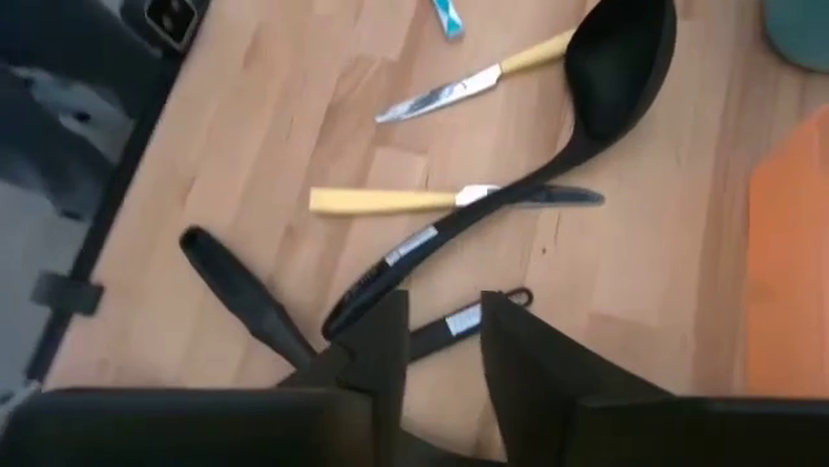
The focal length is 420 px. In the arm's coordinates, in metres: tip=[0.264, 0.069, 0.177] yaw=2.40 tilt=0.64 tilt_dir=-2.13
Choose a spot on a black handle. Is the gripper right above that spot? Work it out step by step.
Black handle: at (231, 280)
Going straight down, the gripper lands at: (461, 334)
Error right in the image ≈ -0.162 m
Error up in the image ≈ 0.038 m
Image right, in the arm's axes = (cos(yaw), sin(yaw)) = (cos(2.40), sin(2.40)) = (-0.737, 0.675)
Image up, in the arm's axes = (-sin(yaw), cos(yaw)) = (-0.675, -0.737)
Move = error right * image right + error up * image up = -0.162 * (-0.737, 0.675) + 0.038 * (-0.675, -0.737) = (0.094, -0.137) m
Target = tip + move = (0.264, 0.069) + (0.094, -0.137) = (0.358, -0.068) m
Distance to move = sqrt(0.094^2 + (-0.137)^2) = 0.166 m
Lined up (within 0.02 m)? 0.166 >= 0.02, so no
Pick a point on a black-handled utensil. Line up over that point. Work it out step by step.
Black-handled utensil: at (619, 49)
Going straight down, the gripper lands at: (461, 334)
Error right in the image ≈ 0.112 m
Error up in the image ≈ 0.184 m
Image right, in the arm's axes = (cos(yaw), sin(yaw)) = (cos(2.40), sin(2.40)) = (-0.737, 0.675)
Image up, in the arm's axes = (-sin(yaw), cos(yaw)) = (-0.675, -0.737)
Move = error right * image right + error up * image up = 0.112 * (-0.737, 0.675) + 0.184 * (-0.675, -0.737) = (-0.207, -0.060) m
Target = tip + move = (0.264, 0.069) + (-0.207, -0.060) = (0.057, 0.009) m
Distance to move = sqrt((-0.207)^2 + (-0.060)^2) = 0.216 m
Lined up already (within 0.02 m)? 0.216 >= 0.02, so no
